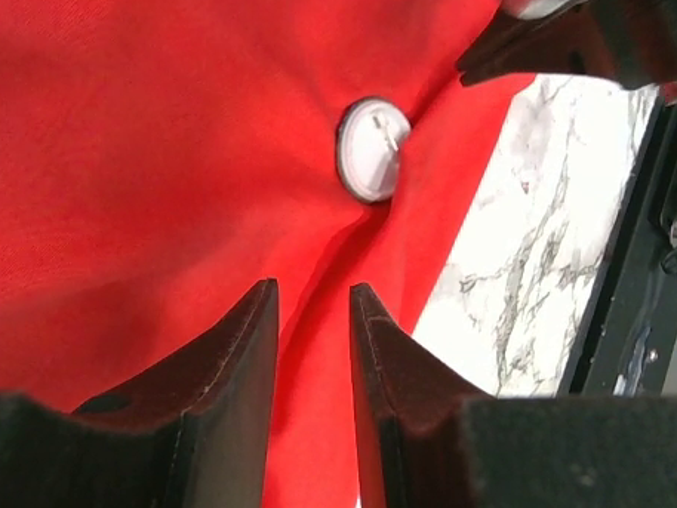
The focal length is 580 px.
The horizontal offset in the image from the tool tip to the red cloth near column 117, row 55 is 2.0 inches to the left.
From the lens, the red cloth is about 6.0 inches away.
